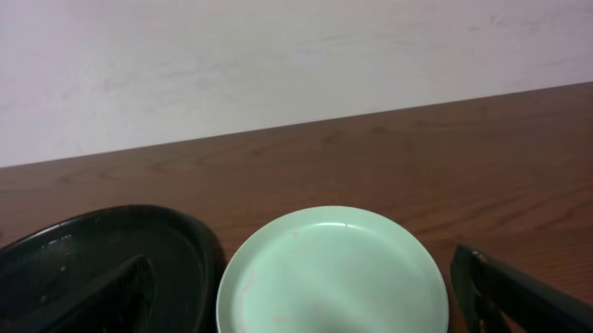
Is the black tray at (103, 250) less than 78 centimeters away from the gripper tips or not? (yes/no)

yes

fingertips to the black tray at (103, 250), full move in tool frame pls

24.3 centimeters to the left, 18.4 centimeters down, 22.5 centimeters forward

